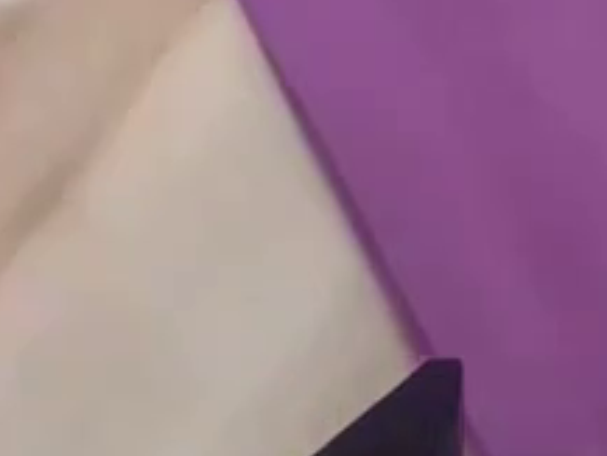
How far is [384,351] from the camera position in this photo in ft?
0.429

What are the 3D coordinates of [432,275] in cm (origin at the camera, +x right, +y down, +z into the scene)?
(1.9, 0.7, 13.0)

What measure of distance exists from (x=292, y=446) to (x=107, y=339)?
0.101 ft

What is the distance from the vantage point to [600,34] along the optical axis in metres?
0.128

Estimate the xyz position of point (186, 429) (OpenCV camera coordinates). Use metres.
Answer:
(-0.016, 0.029, 0.135)

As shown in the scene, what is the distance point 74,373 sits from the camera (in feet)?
0.451

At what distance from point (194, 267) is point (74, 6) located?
1.65 inches

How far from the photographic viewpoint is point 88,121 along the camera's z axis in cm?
13.9

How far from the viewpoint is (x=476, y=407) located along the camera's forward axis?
0.420ft

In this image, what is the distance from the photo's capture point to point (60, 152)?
139mm

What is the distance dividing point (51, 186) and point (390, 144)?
0.049 meters

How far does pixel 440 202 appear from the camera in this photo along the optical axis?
130 mm

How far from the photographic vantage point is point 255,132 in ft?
0.443

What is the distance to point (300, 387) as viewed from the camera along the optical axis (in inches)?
5.21

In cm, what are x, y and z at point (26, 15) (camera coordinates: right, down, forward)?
(-3.9, -3.1, 14.1)
